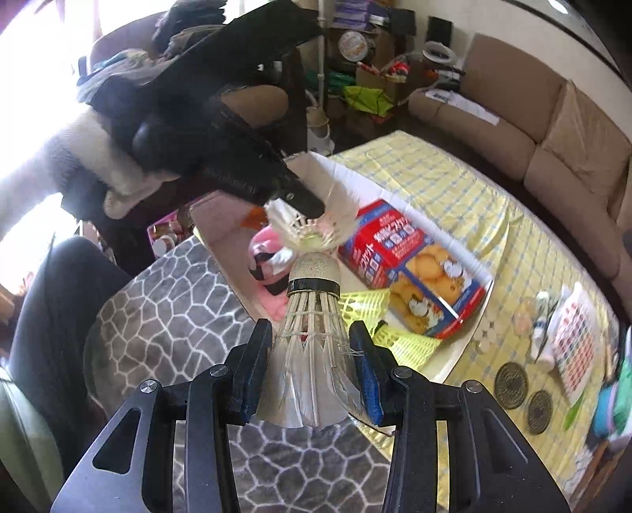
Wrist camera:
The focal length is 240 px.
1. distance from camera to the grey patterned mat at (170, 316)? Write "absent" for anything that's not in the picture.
About 25.6 cm
